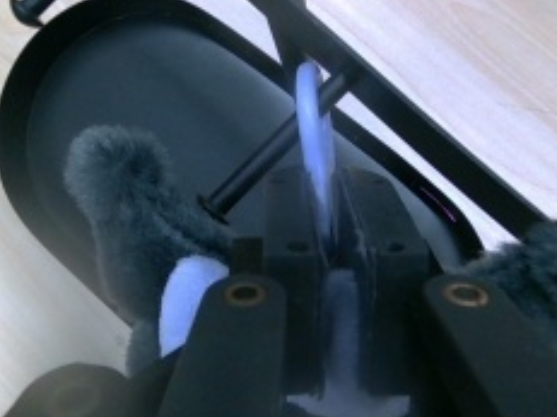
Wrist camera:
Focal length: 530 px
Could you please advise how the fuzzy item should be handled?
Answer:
Please grip it gently and lift it slowly so that it doesn't snag on anything nearby.
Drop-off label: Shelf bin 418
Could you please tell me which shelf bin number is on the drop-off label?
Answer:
The drop-off label says shelf bin 418.
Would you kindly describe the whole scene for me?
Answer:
A black gripper is seen close up, with a pale blue loop between its jaws. Beyond it are dark, fuzzy material and a black, rounded tray-like surface with black bars across it. Everything appears to rest on or above a light, wood-look surface.
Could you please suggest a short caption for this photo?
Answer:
Gripper over a dark tray
Which one is closer to the lens, the spot at pixel [244, 256] or the tray seen at [25, 100], in this image?
Answer:
the spot at pixel [244, 256]
